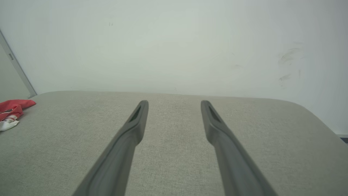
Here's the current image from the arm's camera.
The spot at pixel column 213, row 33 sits 0.523 m from the camera.
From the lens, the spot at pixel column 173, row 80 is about 0.649 m away.
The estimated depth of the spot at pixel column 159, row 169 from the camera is 0.243 m.
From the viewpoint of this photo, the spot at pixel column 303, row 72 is 0.526 m away.
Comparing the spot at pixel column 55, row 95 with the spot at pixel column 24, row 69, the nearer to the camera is the spot at pixel column 55, row 95.
